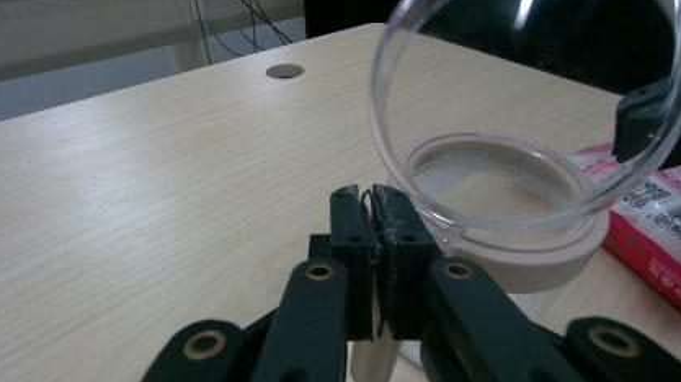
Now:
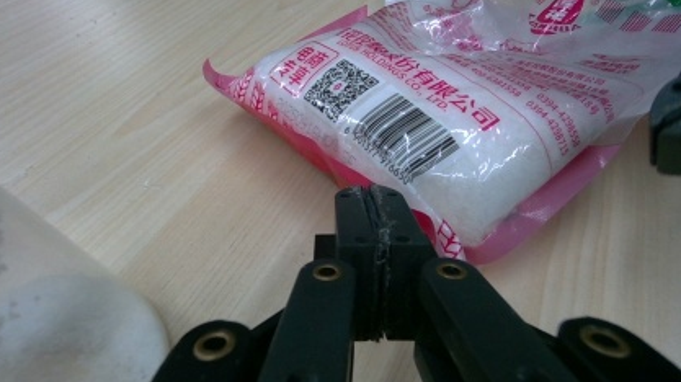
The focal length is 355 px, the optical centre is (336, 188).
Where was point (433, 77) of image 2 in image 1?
out of view
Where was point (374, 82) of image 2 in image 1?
[668, 194]
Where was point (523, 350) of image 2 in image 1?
on the gripper
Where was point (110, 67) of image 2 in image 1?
[418, 129]
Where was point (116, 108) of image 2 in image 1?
hidden
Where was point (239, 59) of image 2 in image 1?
hidden
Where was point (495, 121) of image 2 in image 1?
out of view
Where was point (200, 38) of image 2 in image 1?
[474, 124]
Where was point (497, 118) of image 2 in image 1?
out of view
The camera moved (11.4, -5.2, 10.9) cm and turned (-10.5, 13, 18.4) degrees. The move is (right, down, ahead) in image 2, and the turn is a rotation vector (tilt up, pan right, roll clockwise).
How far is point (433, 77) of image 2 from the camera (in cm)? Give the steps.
Same point in image 1: out of view, so can't triangulate
Estimated depth ≈ 11.9 cm
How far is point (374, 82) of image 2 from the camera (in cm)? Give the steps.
Same point in image 1: (668, 194)
Lens distortion: small
With the camera's turn undone = (668, 194) rotated by (10.5, -13, -18.4) degrees = (529, 52)
Parallax in x = 529 - 374 = 155 px
Pixels from centre = 529 - 336 = 193 px
Depth = (focal length × move right - pixels from centre × move ahead) / parallax = (355 × 11.4 - 193 × 10.9) / 155 = (4047 - 2103.7) / 155 = 1943.3 / 155 = 12.5 cm
